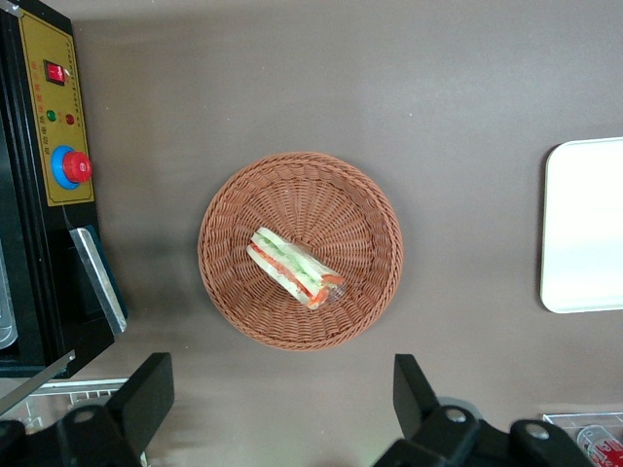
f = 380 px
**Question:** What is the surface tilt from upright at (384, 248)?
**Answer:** roughly 30°

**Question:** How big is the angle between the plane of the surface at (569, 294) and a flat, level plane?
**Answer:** roughly 1°

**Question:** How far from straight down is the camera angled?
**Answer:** roughly 12°

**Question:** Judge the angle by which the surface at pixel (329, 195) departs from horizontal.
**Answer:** roughly 3°

